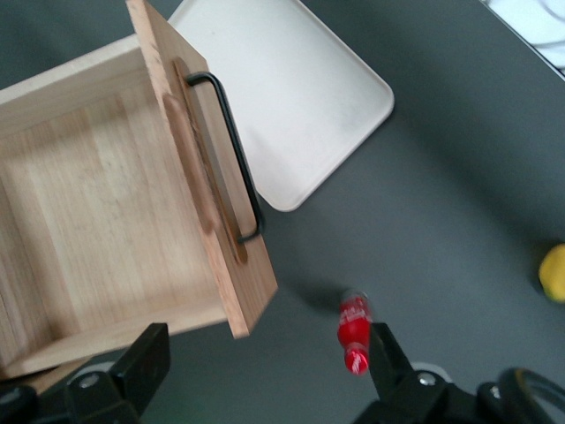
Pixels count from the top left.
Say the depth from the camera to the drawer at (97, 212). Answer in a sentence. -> The drawer at (97, 212) sits about 381 mm away.
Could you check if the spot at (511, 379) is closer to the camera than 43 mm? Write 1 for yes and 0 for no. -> 0
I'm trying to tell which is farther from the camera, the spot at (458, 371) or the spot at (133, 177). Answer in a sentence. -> I think the spot at (458, 371).
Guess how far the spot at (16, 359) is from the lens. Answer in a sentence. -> The depth is 357 mm.
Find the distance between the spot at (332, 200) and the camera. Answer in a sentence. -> I'd say 572 mm.
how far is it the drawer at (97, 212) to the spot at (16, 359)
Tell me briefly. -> About 173 mm.
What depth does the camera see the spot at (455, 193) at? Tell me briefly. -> Roughly 537 mm from the viewpoint.
